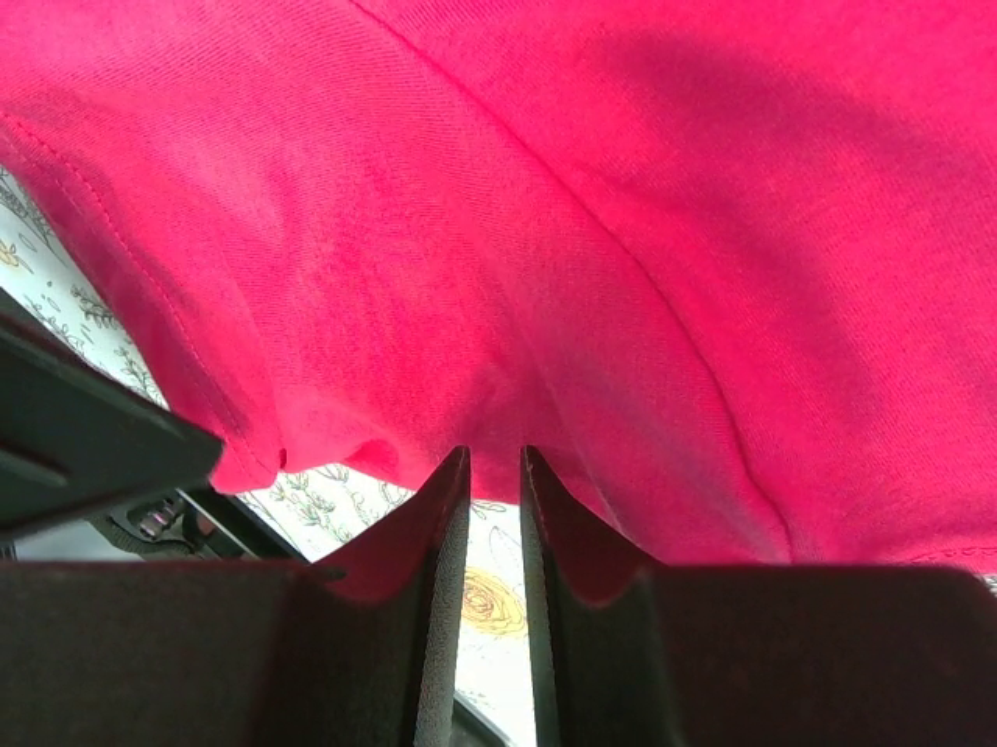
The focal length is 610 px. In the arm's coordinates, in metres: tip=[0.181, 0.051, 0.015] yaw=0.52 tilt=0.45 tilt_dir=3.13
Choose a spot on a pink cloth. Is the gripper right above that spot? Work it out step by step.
Pink cloth: pixel (673, 245)
Spot straight below the gripper: (500, 447)
Offset right in the image ≈ 0.032 m
Offset up in the image ≈ 0.060 m
Image right, in the arm's axes = (cos(yaw), sin(yaw)) = (cos(0.52), sin(0.52)) = (0.868, 0.497)
Image up, in the arm's axes = (-sin(yaw), cos(yaw)) = (-0.497, 0.868)
Move = offset right × image right + offset up × image up = 0.032 × (0.868, 0.497) + 0.060 × (-0.497, 0.868) = (-0.002, 0.068) m
New position = tip + move = (0.181, 0.051) + (-0.002, 0.068) = (0.179, 0.119) m
Length of the move = √((-0.002)² + 0.068²) = 0.068 m
Lined up (within 0.02 m)? 0.068 ≥ 0.02, so no
